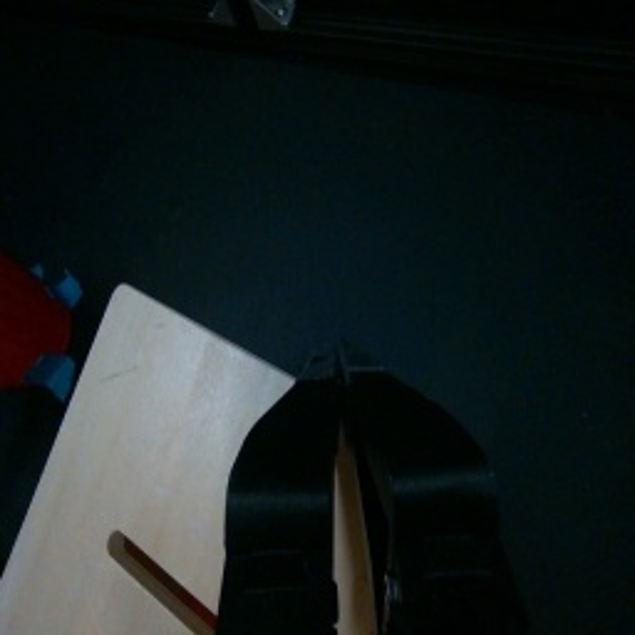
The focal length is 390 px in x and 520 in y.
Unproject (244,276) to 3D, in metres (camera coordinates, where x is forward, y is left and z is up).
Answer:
(0.286, 0.055, 0.021)

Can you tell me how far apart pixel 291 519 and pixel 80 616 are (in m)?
0.13

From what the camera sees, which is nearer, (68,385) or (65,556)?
(65,556)

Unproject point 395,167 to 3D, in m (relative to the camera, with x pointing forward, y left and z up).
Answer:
(0.269, -0.052, 0.077)

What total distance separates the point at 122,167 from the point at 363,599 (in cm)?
34.1

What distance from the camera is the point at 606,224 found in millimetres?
221

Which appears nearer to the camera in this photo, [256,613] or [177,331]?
[256,613]

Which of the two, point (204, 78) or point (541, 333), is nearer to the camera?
point (541, 333)

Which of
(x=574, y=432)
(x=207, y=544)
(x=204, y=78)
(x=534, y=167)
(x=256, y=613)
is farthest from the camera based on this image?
(x=204, y=78)

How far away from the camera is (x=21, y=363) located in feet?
0.92

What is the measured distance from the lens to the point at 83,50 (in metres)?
0.41

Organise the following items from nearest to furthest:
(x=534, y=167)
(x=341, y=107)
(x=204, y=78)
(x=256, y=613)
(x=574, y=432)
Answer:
(x=256, y=613), (x=574, y=432), (x=534, y=167), (x=341, y=107), (x=204, y=78)

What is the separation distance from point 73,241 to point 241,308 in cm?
18.5

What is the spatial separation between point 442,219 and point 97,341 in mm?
202

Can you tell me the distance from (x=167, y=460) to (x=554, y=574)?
0.621 feet

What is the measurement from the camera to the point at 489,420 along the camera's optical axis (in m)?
0.22

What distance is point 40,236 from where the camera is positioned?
0.36 metres

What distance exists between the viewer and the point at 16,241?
0.37 metres

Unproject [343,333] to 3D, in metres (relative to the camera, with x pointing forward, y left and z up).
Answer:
(0.254, -0.016, -0.009)

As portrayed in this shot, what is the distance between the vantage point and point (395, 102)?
28.0 centimetres

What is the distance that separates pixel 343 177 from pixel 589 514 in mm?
209

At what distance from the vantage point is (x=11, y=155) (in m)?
0.40

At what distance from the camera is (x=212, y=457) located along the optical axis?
0.15 m
